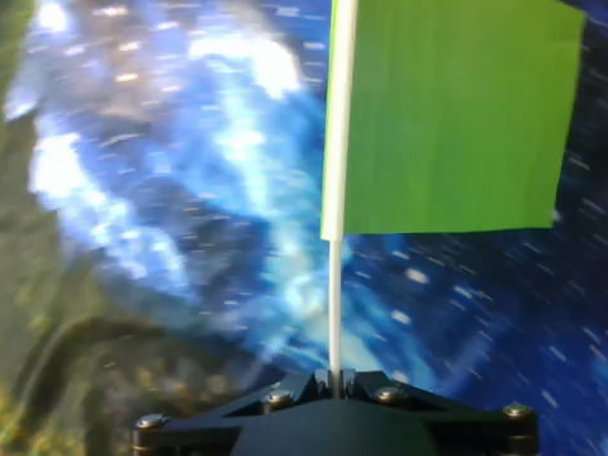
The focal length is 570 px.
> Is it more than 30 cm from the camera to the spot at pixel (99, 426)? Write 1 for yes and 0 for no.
1
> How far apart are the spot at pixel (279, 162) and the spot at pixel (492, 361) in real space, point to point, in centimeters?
23.7 cm
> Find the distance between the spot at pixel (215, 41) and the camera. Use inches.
18.7 in
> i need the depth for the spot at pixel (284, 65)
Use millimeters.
461 mm
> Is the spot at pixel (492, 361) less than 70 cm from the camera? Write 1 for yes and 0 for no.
1
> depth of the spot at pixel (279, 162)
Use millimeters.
479 mm
